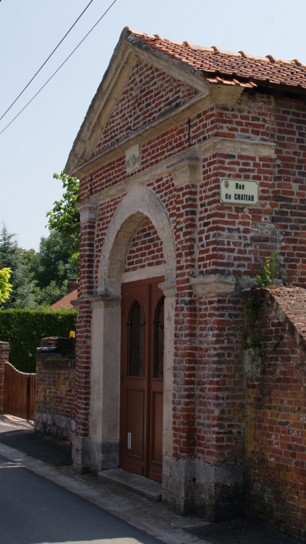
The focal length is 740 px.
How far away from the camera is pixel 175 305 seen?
8.59 metres

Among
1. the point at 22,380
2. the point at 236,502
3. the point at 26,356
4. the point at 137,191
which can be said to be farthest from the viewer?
the point at 26,356

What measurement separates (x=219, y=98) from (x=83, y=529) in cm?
469

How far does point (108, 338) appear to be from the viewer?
11093mm

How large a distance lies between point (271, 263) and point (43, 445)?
7176 millimetres

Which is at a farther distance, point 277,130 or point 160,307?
point 160,307

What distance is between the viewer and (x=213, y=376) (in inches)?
309

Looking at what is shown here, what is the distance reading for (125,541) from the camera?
726cm

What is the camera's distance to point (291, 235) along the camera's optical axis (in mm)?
8269

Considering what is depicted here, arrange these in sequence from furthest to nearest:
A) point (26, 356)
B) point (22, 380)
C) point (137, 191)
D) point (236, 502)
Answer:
point (26, 356), point (22, 380), point (137, 191), point (236, 502)

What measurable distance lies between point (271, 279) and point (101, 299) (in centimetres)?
370

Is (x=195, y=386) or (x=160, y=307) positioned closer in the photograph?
(x=195, y=386)

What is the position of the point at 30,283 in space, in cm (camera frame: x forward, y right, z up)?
(5247, -859, -81)

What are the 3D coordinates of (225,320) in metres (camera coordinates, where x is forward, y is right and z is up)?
(7.88, 0.76, -0.51)

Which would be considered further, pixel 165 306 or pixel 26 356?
pixel 26 356

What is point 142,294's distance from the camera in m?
10.5

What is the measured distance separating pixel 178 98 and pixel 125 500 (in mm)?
4903

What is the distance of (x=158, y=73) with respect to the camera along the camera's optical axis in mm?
9546

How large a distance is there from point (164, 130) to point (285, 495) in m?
4.57

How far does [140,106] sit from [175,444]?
453cm

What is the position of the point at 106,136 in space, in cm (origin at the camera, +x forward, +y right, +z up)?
(1124, -70, 206)

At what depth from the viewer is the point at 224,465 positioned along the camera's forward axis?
306 inches

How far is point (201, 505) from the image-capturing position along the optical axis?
792 cm
